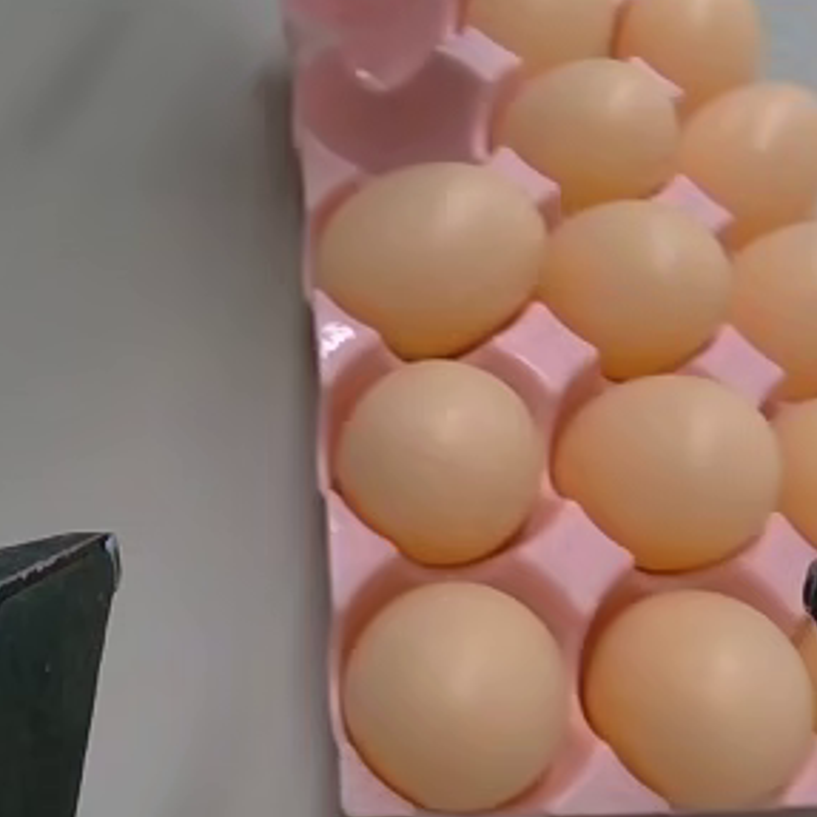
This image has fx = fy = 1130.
How wide should I open the fingers to get around the tan-orange egg at (459, 693)? In centimeters, please.
4.0 centimetres.
From the camera's point of view, which is nearer: the tan-orange egg at (459, 693) or the front-row end cup at (374, 27)?
The tan-orange egg.
